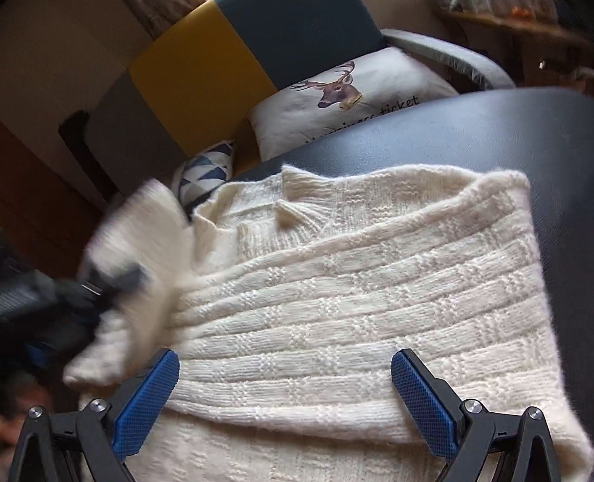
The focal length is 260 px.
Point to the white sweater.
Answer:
[326, 299]

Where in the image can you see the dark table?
(536, 156)

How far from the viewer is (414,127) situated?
10.19 inches

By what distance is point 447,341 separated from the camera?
0.368 feet

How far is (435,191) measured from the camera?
0.535ft

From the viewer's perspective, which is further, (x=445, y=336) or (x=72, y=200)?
(x=72, y=200)

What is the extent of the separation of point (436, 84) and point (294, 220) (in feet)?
1.782

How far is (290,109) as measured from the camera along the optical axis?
58.5 centimetres

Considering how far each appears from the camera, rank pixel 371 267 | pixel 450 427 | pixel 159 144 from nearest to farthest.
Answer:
pixel 450 427 → pixel 371 267 → pixel 159 144

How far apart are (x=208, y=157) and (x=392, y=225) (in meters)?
0.703

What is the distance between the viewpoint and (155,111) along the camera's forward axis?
74.1 cm

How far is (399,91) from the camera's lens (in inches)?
19.19

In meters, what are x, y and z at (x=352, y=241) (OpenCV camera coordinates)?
(0.037, 0.000, 0.174)

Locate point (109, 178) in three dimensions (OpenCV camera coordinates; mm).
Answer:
(-854, -322, 953)

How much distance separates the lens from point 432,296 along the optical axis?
130 millimetres

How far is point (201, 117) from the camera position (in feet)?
2.481

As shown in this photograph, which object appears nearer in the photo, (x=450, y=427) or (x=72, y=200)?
(x=450, y=427)

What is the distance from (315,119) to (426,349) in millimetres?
548
